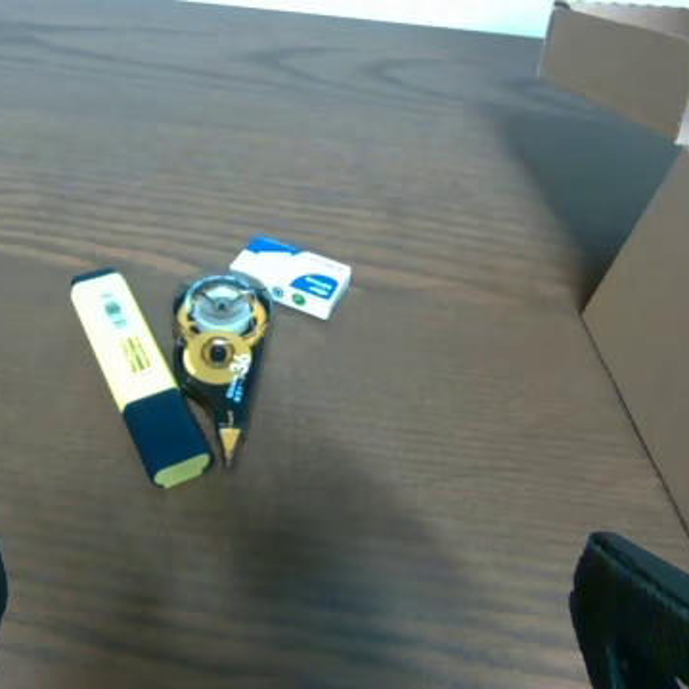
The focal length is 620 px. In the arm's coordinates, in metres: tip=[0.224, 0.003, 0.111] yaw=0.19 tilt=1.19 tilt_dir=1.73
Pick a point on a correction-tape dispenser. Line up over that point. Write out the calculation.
Correction-tape dispenser: at (219, 335)
Spot straight below the gripper: below the image
Offset right in the image ≈ -0.019 m
Offset up in the image ≈ 0.147 m
Image right, in the arm's axes = (cos(yaw), sin(yaw)) = (cos(0.19), sin(0.19)) = (0.982, 0.189)
Image up, in the arm's axes = (-sin(yaw), cos(yaw)) = (-0.189, 0.982)
Move = offset right × image right + offset up × image up = -0.019 × (0.982, 0.189) + 0.147 × (-0.189, 0.982) = (-0.046, 0.141) m
New position = tip + move = (0.224, 0.003) + (-0.046, 0.141) = (0.178, 0.144) m
Length of the move = √((-0.046)² + 0.141²) = 0.148 m
Lined up before the move (within 0.02 m)? 0.148 ≥ 0.02, so no
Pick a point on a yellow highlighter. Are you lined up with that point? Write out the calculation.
Yellow highlighter: at (136, 374)
Spot straight below the gripper: below the image
Offset right in the image ≈ -0.051 m
Offset up in the image ≈ 0.122 m
Image right, in the arm's axes = (cos(yaw), sin(yaw)) = (cos(0.19), sin(0.19)) = (0.982, 0.189)
Image up, in the arm's axes = (-sin(yaw), cos(yaw)) = (-0.189, 0.982)
Move = offset right × image right + offset up × image up = -0.051 × (0.982, 0.189) + 0.122 × (-0.189, 0.982) = (-0.073, 0.110) m
New position = tip + move = (0.224, 0.003) + (-0.073, 0.110) = (0.151, 0.113) m
Length of the move = √((-0.073)² + 0.110²) = 0.132 m
Lined up (within 0.02 m)? 0.132 ≥ 0.02, so no
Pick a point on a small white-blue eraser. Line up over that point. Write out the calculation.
Small white-blue eraser: at (289, 278)
Spot straight below the gripper: below the image
Offset right in the image ≈ 0.013 m
Offset up in the image ≈ 0.187 m
Image right, in the arm's axes = (cos(yaw), sin(yaw)) = (cos(0.19), sin(0.19)) = (0.982, 0.189)
Image up, in the arm's axes = (-sin(yaw), cos(yaw)) = (-0.189, 0.982)
Move = offset right × image right + offset up × image up = 0.013 × (0.982, 0.189) + 0.187 × (-0.189, 0.982) = (-0.023, 0.186) m
New position = tip + move = (0.224, 0.003) + (-0.023, 0.186) = (0.201, 0.189) m
Length of the move = √((-0.023)² + 0.186²) = 0.187 m
Lined up before the move (within 0.02 m)? 0.187 ≥ 0.02, so no
